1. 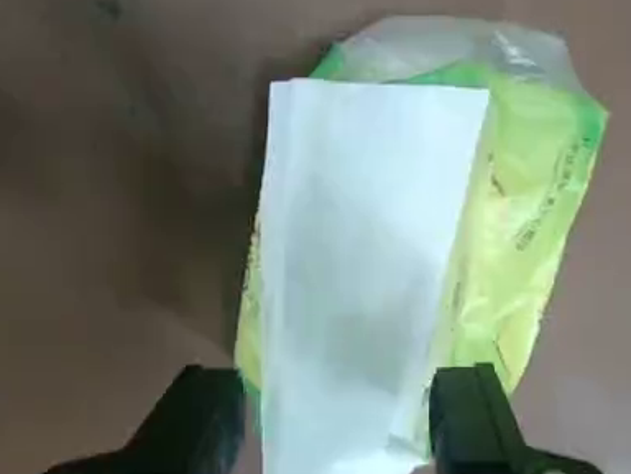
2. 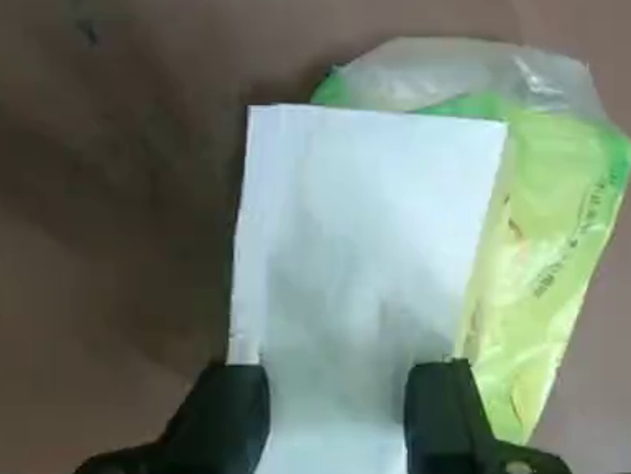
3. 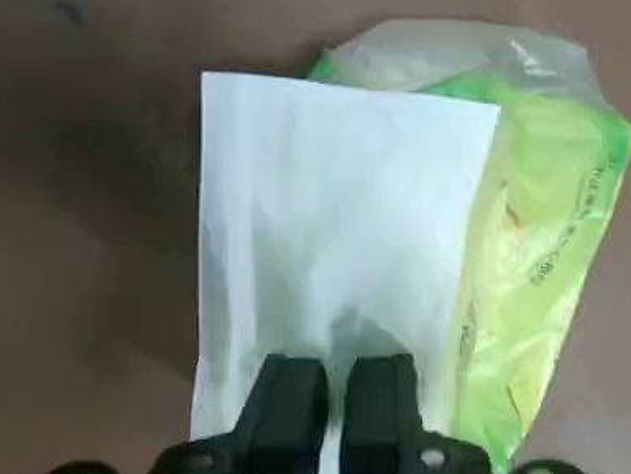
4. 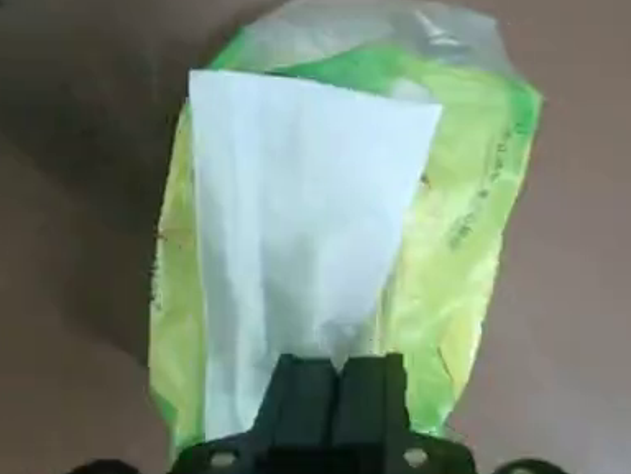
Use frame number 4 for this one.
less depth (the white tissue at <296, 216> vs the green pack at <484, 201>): The white tissue
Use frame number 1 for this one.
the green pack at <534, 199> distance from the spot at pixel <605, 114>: 34 mm
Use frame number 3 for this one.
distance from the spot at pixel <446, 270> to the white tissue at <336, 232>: 28 mm
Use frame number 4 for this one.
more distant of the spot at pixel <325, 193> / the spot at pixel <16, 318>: The spot at pixel <16, 318>
